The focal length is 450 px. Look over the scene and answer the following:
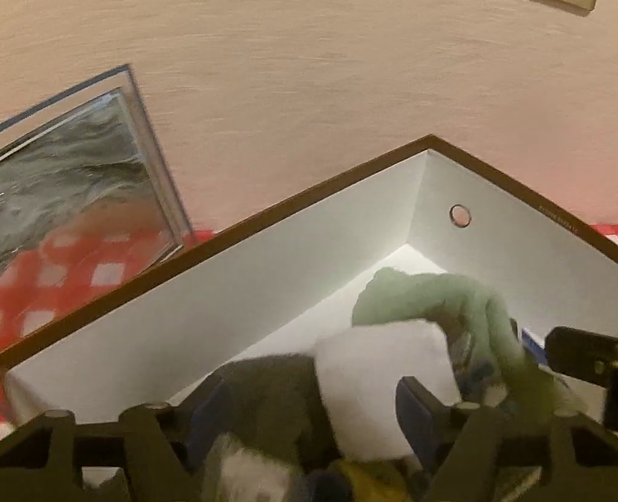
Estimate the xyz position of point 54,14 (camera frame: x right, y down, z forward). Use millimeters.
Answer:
(-201, -191, 281)

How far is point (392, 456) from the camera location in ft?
0.707

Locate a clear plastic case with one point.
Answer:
(41, 195)

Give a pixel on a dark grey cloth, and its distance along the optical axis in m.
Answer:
(270,395), 0.238 m

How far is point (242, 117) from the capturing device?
367 millimetres

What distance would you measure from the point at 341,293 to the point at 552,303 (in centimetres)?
17.5

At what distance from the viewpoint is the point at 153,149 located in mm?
333

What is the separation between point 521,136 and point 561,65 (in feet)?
0.280

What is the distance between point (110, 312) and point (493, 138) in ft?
1.193

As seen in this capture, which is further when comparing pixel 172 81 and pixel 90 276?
pixel 172 81

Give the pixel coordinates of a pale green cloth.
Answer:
[445,297]

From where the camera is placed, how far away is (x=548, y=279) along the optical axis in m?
0.316

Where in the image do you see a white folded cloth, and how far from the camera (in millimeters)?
(380,375), 229 millimeters

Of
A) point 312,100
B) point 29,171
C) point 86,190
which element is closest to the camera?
point 29,171

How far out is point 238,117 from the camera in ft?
1.203

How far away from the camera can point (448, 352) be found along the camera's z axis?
244 millimetres

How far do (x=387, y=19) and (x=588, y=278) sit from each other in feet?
0.827

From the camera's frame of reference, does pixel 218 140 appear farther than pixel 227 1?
Yes

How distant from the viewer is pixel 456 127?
1.285 ft

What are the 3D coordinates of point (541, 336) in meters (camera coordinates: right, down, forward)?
(0.198, 0.071, 0.342)

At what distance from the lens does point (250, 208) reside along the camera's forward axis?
42.9 cm

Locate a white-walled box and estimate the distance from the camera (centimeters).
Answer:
[313, 248], 30.7 centimeters
